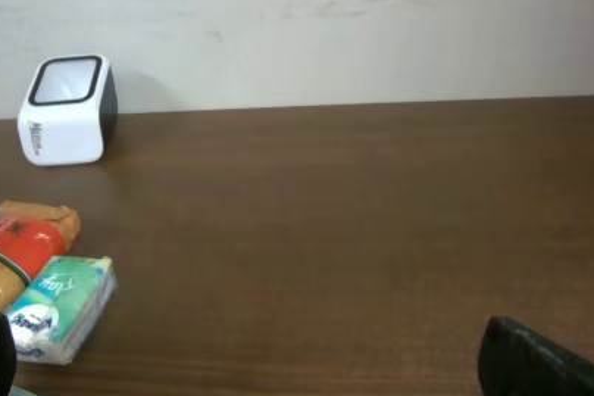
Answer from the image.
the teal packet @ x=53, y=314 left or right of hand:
left
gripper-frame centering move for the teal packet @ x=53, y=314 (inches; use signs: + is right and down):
[-5, 5]
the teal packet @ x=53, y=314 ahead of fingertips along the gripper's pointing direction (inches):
6
